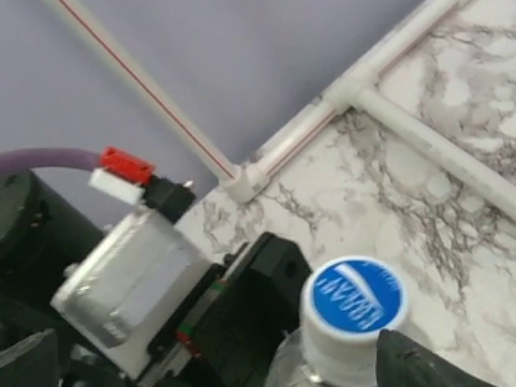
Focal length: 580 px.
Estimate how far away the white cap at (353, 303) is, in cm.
17.1
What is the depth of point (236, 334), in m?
0.249
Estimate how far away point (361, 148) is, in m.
0.689
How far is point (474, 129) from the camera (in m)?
0.615
